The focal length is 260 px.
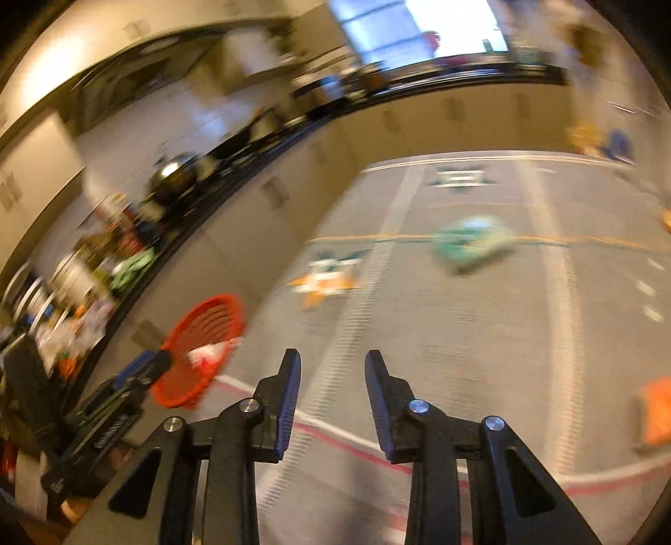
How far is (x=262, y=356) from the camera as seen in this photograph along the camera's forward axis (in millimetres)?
274

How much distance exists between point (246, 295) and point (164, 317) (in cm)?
35.3

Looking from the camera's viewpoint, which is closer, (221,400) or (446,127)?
(221,400)

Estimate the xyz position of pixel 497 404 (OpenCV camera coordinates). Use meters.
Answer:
(0.121, 0.083, 0.144)

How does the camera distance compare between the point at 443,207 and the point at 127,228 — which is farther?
the point at 127,228

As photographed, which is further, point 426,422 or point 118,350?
point 118,350

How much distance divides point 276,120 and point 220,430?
1.884 metres

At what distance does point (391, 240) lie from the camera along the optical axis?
0.319 m

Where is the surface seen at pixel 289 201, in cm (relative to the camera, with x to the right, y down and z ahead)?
(-19.4, -40.9, 113.6)

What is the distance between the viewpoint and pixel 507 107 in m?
0.811

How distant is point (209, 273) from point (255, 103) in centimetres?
143.1

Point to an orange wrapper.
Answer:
[656, 413]

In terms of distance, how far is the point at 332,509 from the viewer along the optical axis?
0.138m

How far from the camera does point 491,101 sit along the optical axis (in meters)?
0.840

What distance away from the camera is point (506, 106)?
0.813 metres

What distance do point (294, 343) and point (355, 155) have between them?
1.576 metres

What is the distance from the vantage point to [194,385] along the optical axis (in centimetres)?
40.3

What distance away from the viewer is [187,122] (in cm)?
111.2
